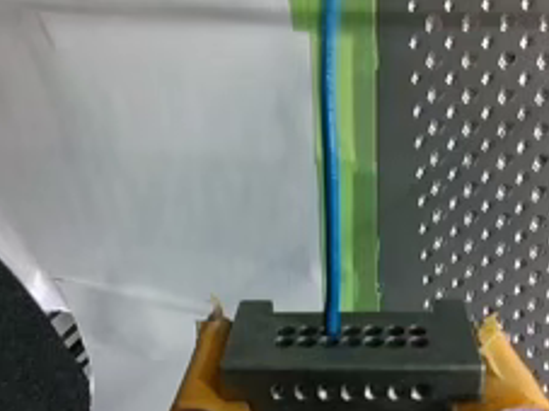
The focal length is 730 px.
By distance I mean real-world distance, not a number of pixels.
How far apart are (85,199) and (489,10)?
1.143 ft

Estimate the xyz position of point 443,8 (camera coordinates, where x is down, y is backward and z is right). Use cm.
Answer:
(-10.5, -39.0, 9.1)

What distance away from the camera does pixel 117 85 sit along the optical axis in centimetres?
51.3

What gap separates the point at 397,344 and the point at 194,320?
48.8 centimetres

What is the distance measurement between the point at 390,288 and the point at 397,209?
64 mm

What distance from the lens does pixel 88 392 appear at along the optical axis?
73.5 centimetres

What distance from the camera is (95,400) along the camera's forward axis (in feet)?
2.398

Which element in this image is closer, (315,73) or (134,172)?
(315,73)

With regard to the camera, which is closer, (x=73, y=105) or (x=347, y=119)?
(x=347, y=119)

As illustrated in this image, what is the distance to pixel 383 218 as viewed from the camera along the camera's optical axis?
468mm

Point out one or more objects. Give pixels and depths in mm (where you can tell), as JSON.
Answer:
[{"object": "dark grey rectangular connector block", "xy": [351, 354], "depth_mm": 123}, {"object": "white sheet", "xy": [124, 117], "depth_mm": 525}, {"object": "thin round blue cable", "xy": [332, 117]}]

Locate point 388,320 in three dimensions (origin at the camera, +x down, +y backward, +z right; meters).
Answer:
(0.021, -0.133, 0.021)

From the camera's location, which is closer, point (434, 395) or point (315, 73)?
point (434, 395)

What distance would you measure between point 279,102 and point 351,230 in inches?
3.82

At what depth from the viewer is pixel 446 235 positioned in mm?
455

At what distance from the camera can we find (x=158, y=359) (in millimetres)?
650

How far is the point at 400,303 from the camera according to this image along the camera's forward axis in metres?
0.496

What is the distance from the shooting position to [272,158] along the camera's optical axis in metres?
0.485
